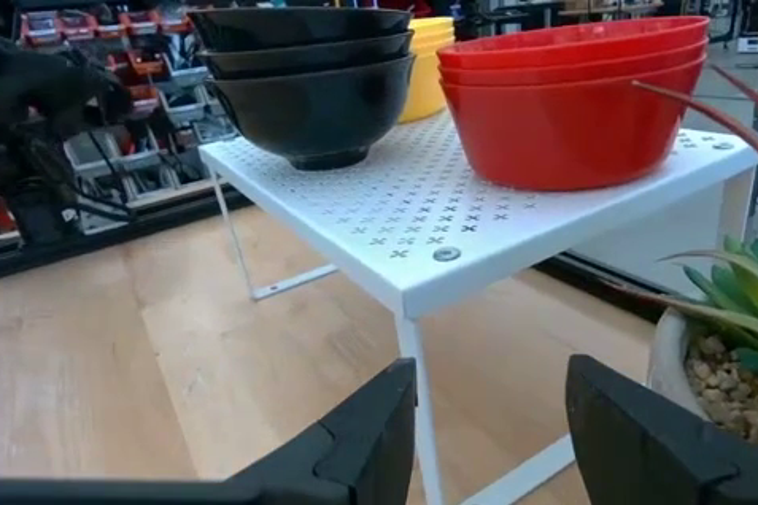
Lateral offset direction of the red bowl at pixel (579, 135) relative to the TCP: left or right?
Right
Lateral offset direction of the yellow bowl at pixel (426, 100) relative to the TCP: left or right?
Left
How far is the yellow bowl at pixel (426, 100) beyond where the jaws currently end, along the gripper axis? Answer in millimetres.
316 mm
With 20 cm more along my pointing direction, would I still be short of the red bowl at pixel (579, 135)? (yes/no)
No
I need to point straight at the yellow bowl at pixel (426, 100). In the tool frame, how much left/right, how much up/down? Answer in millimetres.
Left 20 mm and up 53 mm
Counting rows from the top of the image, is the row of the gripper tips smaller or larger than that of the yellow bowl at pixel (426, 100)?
Larger
